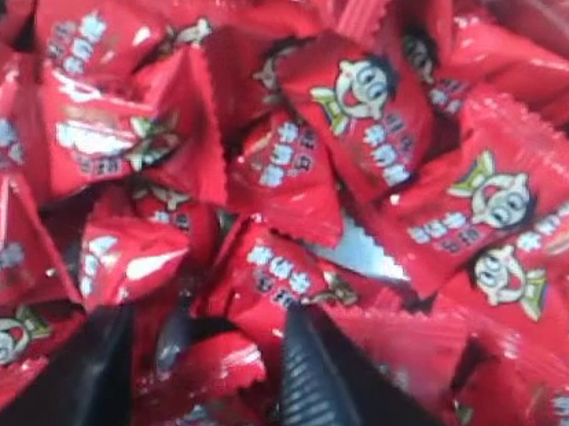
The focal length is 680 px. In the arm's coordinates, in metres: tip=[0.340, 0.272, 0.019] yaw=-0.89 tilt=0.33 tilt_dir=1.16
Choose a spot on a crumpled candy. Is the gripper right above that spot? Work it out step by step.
Crumpled candy: at (209, 355)
Going straight down, the gripper lands at: (214, 336)
Offset right in the image: about 0.000 m
Offset up in the image: about -0.004 m
Image right, in the arm's axes = (cos(yaw), sin(yaw)) = (cos(-0.89), sin(-0.89)) = (0.629, -0.777)
Image up, in the arm's axes = (-sin(yaw), cos(yaw)) = (0.777, 0.629)
Move = offset right * image right + offset up * image up = 0.000 * (0.629, -0.777) + (-0.004) * (0.777, 0.629) = (-0.003, -0.003) m
New position = tip + move = (0.340, 0.272) + (-0.003, -0.003) = (0.337, 0.269) m
Distance to move = sqrt((-0.003)^2 + (-0.003)^2) = 0.004 m
Lined up (within 0.02 m)? 0.004 < 0.02, so yes
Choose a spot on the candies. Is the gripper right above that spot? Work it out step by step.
Candies: at (131, 133)
Going straight down, the gripper lands at: (214, 336)
Offset right in the image: about -0.015 m
Offset up in the image: about 0.038 m
Image right, in the arm's axes = (cos(yaw), sin(yaw)) = (cos(-0.89), sin(-0.89)) = (0.629, -0.777)
Image up, in the arm's axes = (-sin(yaw), cos(yaw)) = (0.777, 0.629)
Move = offset right * image right + offset up * image up = -0.015 * (0.629, -0.777) + 0.038 * (0.777, 0.629) = (0.020, 0.036) m
New position = tip + move = (0.340, 0.272) + (0.020, 0.036) = (0.360, 0.308) m
Distance to move = sqrt(0.020^2 + 0.036^2) = 0.041 m
Lined up (within 0.02 m)? 0.041 >= 0.02, so no
